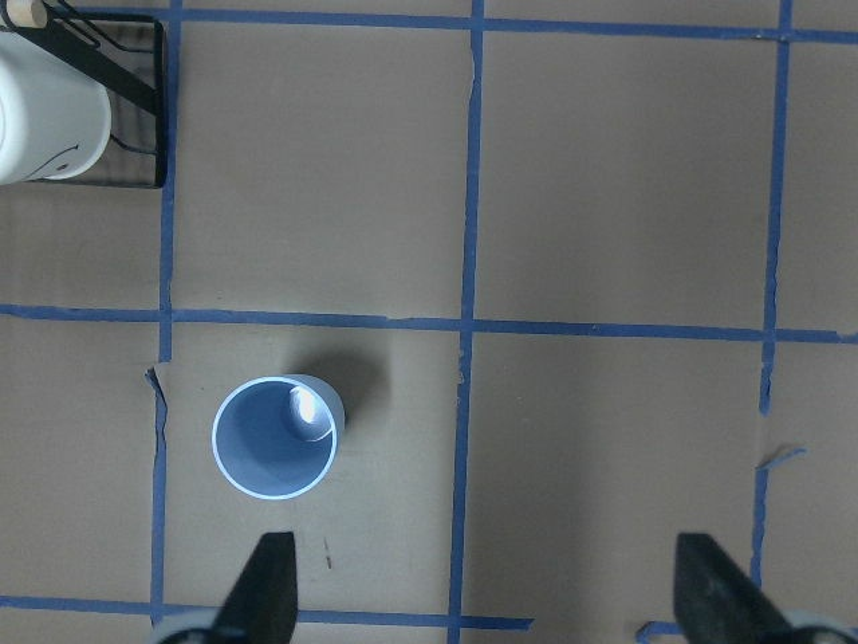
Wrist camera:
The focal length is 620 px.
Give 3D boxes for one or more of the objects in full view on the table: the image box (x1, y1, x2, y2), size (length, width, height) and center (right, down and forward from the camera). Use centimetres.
blue plastic cup: [212, 374, 345, 500]; [7.8, 7.6, 9.5]; [-9.9, 7.6, 45.1] cm

